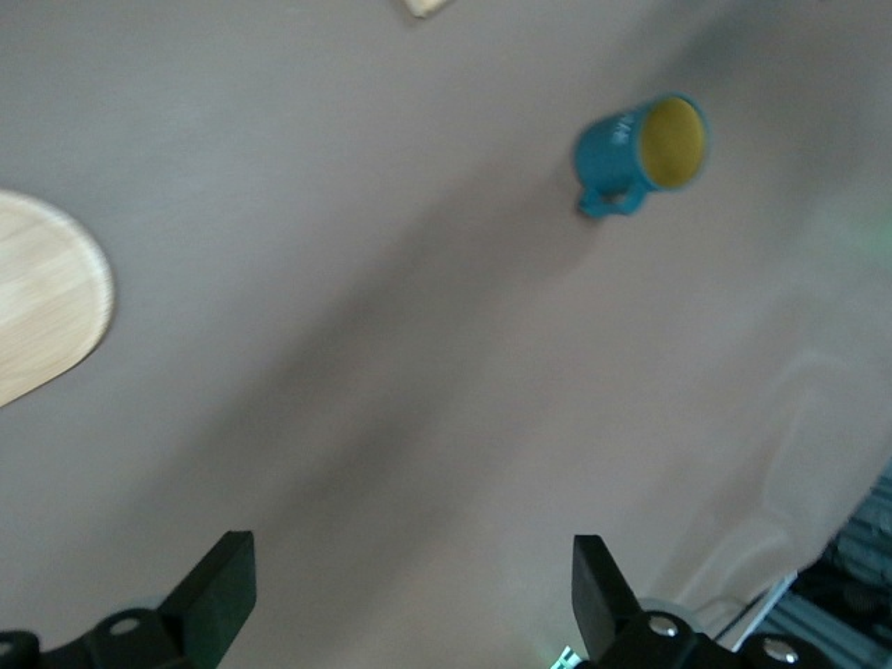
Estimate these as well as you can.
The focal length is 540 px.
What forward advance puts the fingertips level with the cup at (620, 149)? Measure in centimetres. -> Approx. 32.6 centimetres.
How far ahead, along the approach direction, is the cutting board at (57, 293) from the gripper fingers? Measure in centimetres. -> About 22.8 centimetres.
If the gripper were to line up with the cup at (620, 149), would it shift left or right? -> Looks like right.
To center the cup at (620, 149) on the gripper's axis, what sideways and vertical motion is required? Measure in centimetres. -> The gripper should go 15.9 centimetres to the right and 20.1 centimetres up.
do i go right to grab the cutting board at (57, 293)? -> Nope.
